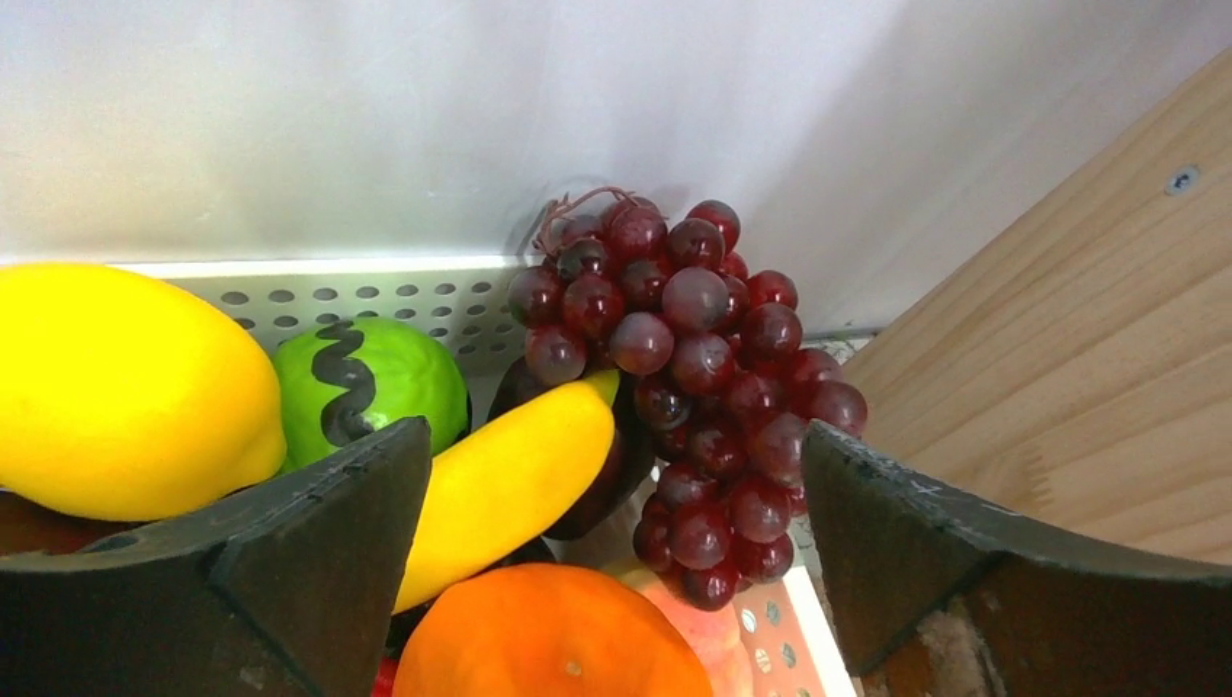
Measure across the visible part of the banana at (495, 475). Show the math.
Physical span ≈ 3.4 cm
Edge pixels: (470, 436), (533, 536)
Span in pixels = √((533 − 470)² + (536 − 436)²) = 118 px
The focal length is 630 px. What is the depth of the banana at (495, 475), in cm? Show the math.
Depth = focal length × physical span / span in pixels = 630 × 3.4 / 118 = 18.2 cm
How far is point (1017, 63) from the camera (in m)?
0.233
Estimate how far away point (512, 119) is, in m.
0.194
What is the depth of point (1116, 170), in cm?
22.6
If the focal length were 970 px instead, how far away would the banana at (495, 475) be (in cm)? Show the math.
Depth = focal length × physical span / span in pixels = 970 × 3.4 / 118 = 27.9 cm
